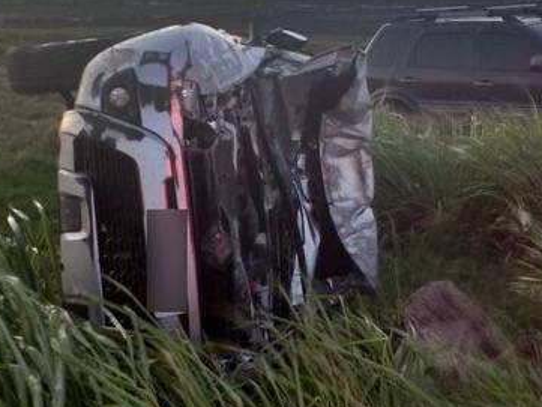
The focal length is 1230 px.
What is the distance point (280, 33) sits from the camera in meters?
6.41

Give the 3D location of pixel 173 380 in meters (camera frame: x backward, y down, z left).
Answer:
(-4.24, 0.61, 0.34)

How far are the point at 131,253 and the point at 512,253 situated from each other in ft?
9.18

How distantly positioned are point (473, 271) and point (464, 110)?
6.82 metres

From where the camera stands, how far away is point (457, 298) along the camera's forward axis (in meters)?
5.68

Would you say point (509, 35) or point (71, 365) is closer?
point (71, 365)

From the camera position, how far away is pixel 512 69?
13498 mm

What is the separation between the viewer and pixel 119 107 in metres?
4.89

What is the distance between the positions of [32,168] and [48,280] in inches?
314

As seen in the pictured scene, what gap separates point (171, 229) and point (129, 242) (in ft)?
0.68

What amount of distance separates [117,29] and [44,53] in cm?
2956

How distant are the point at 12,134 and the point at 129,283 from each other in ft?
38.3

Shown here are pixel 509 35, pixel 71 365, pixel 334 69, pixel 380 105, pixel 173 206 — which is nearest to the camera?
pixel 71 365

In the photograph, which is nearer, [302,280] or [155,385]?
[155,385]

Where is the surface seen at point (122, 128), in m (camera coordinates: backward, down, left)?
(-4.85, -0.30, 0.59)

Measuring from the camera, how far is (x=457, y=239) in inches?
290

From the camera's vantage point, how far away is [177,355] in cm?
422

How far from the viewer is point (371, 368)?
4479 millimetres

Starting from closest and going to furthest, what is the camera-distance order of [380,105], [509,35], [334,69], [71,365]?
[71,365] → [334,69] → [380,105] → [509,35]

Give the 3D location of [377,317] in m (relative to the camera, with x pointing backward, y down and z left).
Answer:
(-5.52, 0.51, -0.48)

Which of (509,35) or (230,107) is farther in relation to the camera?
(509,35)

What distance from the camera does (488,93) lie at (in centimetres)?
1351

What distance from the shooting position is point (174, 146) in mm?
4826
